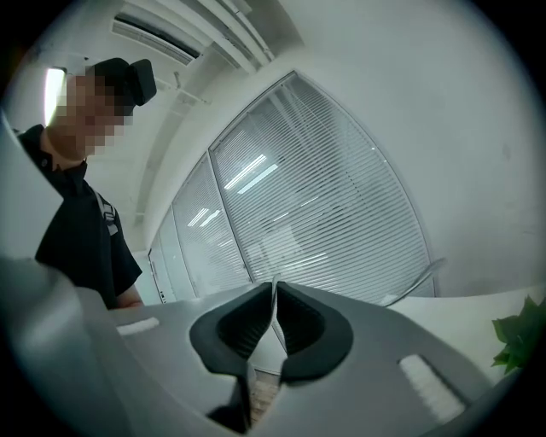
- farther from camera (pixel (185, 131) vs pixel (287, 96)): Pixel (185, 131)
- depth at pixel (288, 279): 70.6 centimetres
- closest to lens, pixel (222, 134) or pixel (270, 159): Pixel (270, 159)
- more distant of pixel (368, 297) / pixel (165, 184): Pixel (165, 184)
- pixel (222, 134)–pixel (185, 131) distance: 83.4 centimetres
